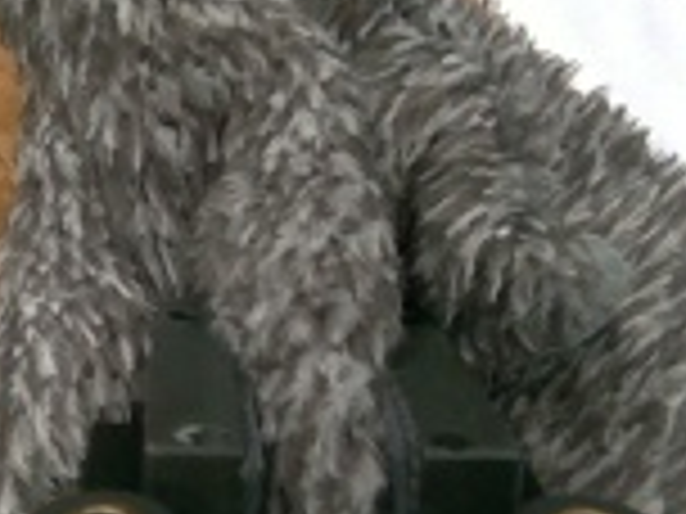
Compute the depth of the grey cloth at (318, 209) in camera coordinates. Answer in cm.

Roughly 9.8 cm.

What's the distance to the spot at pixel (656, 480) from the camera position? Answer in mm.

Roughly 109 mm.

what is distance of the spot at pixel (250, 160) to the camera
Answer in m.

Roughly 0.107 m.

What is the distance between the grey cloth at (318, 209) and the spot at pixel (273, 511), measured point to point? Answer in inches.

Roughly 1.2 in.

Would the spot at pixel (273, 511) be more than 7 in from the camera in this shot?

No.

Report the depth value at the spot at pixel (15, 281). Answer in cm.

Roughly 10.9 cm.

